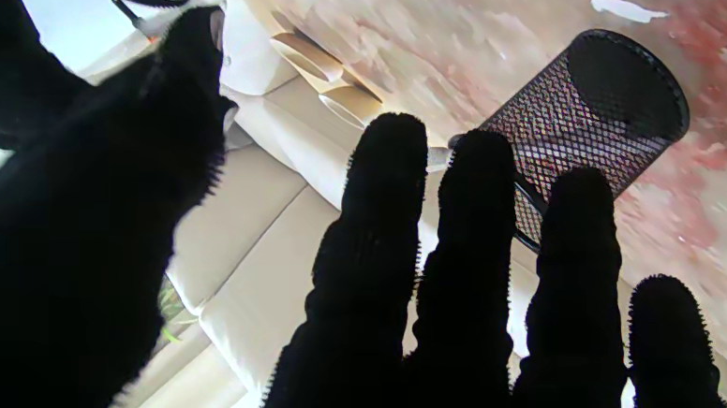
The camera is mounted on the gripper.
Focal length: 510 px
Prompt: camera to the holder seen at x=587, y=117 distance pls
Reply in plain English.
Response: Roughly 10.4 inches from the viewpoint.

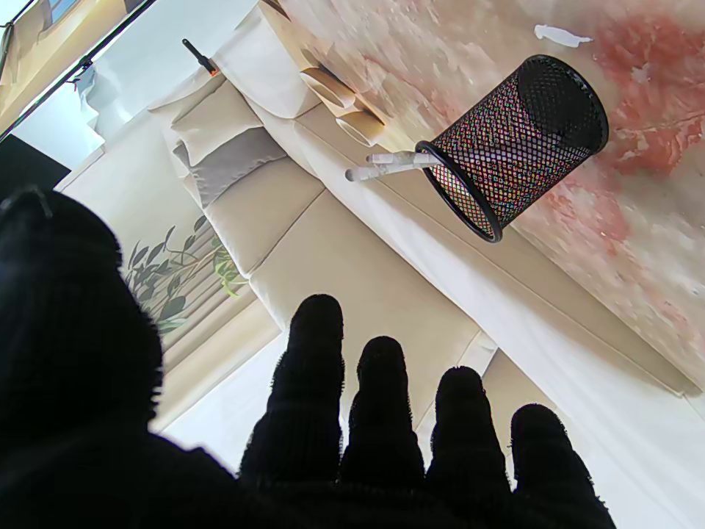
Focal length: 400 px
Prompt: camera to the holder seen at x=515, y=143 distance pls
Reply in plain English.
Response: Roughly 10.5 inches from the viewpoint.

